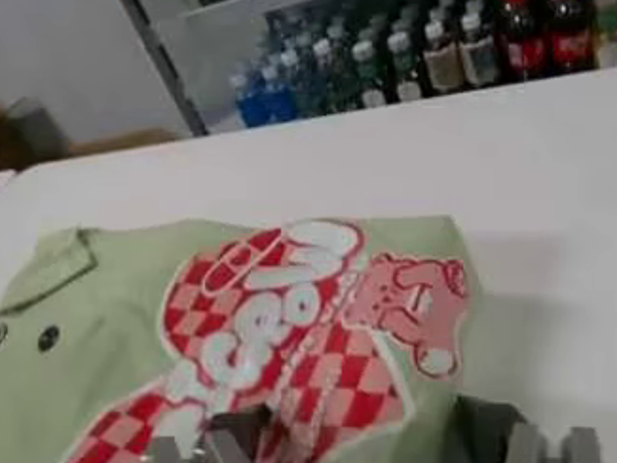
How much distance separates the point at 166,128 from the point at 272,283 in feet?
7.205

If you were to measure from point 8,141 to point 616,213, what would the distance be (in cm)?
272.7

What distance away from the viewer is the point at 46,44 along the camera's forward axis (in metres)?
2.319

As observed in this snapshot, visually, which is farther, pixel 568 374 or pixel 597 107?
pixel 597 107

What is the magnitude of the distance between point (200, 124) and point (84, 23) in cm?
106.0

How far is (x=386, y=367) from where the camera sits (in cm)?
20.8

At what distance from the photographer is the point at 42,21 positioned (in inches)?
88.73

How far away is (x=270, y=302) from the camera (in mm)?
260

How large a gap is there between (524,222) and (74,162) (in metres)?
0.451

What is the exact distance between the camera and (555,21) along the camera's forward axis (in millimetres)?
1041

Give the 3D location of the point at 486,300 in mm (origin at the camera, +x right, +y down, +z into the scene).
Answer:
(75, 29, 260)

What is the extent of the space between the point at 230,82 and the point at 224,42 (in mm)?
140

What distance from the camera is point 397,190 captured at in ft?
1.159

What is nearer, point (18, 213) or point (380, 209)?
point (380, 209)

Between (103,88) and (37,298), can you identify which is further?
(103,88)

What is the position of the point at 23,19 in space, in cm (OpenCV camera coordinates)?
(-97.0, -71.9, 227.9)

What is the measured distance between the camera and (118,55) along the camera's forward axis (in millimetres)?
2229

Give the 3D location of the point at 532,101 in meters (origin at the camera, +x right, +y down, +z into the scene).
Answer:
(0.133, -0.077, 0.372)

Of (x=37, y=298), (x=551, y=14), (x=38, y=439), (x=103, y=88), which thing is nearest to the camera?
(x=38, y=439)

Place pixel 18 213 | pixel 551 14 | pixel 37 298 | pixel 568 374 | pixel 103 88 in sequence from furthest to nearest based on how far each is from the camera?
pixel 103 88 → pixel 551 14 → pixel 18 213 → pixel 37 298 → pixel 568 374

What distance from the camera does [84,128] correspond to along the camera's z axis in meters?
2.531

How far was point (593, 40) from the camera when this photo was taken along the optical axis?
3.425 ft

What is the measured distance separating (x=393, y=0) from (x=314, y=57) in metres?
0.229
